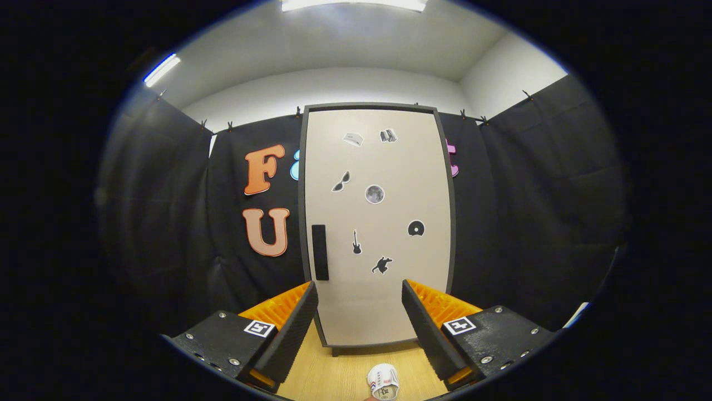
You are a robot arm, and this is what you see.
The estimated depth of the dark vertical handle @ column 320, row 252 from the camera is 368 millimetres.
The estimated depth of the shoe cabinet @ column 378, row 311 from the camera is 382 millimetres.
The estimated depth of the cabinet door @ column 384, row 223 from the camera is 388 millimetres.
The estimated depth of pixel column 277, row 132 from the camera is 918 millimetres.
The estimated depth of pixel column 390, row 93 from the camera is 1291 millimetres.
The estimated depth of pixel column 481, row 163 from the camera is 1074 millimetres.
